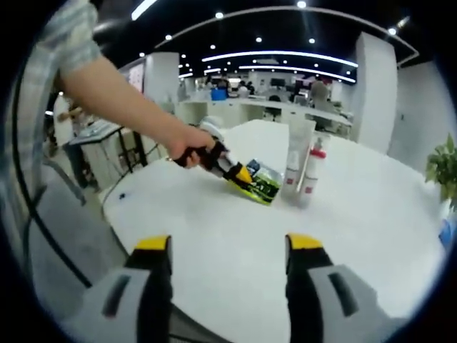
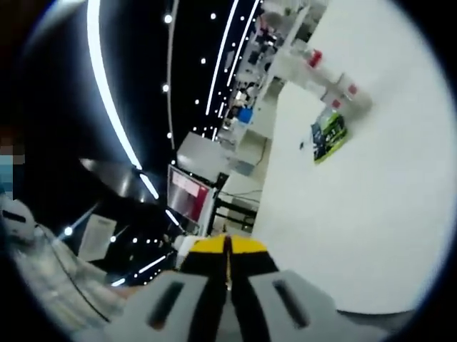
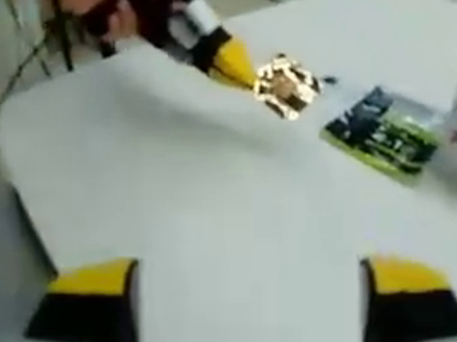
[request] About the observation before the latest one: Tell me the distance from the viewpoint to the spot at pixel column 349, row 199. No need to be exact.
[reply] About 0.17 metres
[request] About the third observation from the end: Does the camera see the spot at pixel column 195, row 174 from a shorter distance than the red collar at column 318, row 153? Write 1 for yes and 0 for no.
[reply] 0
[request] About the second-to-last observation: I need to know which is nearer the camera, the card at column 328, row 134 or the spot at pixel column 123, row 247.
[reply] The card at column 328, row 134
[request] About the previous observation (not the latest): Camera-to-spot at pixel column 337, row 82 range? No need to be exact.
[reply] About 0.15 metres
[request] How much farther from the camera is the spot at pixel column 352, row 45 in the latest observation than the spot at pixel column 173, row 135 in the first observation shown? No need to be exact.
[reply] 0.28 metres
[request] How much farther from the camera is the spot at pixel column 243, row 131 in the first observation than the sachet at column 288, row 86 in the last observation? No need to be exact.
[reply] 0.50 metres
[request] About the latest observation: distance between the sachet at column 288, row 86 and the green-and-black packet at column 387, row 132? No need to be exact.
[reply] About 0.13 metres
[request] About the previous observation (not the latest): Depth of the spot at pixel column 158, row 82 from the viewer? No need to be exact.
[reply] About 2.61 metres
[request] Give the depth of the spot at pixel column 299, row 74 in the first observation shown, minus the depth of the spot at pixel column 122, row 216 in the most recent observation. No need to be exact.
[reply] 4.20 metres
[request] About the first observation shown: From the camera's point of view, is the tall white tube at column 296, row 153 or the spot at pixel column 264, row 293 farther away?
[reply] The tall white tube at column 296, row 153
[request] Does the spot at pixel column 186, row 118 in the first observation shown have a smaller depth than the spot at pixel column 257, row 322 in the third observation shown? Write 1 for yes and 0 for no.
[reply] 0
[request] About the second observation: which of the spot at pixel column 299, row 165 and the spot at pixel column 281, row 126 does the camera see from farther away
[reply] The spot at pixel column 281, row 126
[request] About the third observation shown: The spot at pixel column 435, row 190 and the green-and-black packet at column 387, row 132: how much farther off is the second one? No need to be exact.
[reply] About 0.06 metres
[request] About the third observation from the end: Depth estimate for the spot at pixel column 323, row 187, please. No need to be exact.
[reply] About 0.37 metres
